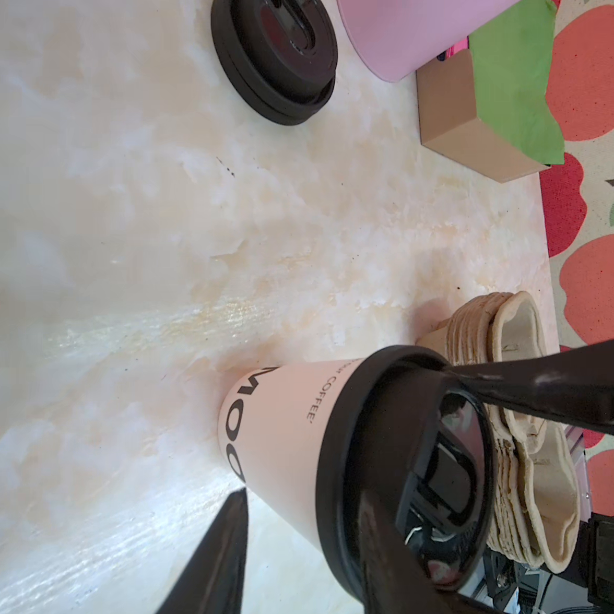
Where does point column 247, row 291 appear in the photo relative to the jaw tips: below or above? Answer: Point column 247, row 291 appears above the jaw tips in the photo.
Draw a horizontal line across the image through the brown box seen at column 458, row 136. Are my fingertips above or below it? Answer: In the image, the fingertips are below the brown box seen at column 458, row 136.
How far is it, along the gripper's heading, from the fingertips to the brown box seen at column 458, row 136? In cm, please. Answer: Around 31.6 centimeters to go.
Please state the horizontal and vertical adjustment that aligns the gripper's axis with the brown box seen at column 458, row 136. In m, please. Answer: It's 0.152 meters right and 0.073 meters up in the gripper's frame.
